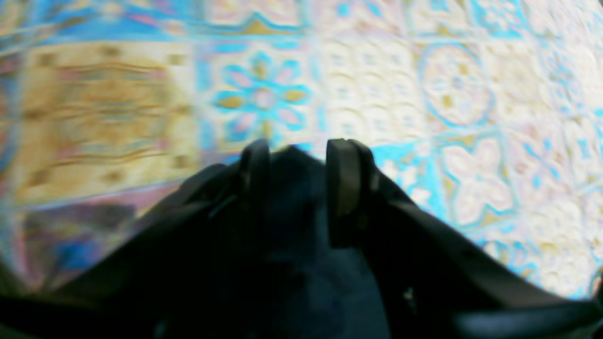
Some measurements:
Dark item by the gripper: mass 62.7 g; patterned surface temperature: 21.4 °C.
<question>Which object, the patterned table at x=447, y=93 or pixel x=564, y=153, has more distance to the camera?</question>
<answer>Pixel x=564, y=153 is farther.</answer>
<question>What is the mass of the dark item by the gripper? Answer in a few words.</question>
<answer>62.7 g</answer>
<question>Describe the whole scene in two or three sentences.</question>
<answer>Two black gripper fingers reach in from the bottom of the view, next to a dark, rumpled item. Behind them is a surface covered in decorative tile-like squares with floral and geometric designs in blue, white, yellow and brown. The picture is blurry, so small details are hard to make out.</answer>
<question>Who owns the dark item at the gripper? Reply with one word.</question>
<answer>Unknown</answer>
<question>Please report the distance between the lens and pixel x=526, y=68.</question>
<answer>The depth is 28 cm.</answer>
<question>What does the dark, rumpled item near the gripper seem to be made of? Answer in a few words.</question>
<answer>Soft fabric</answer>
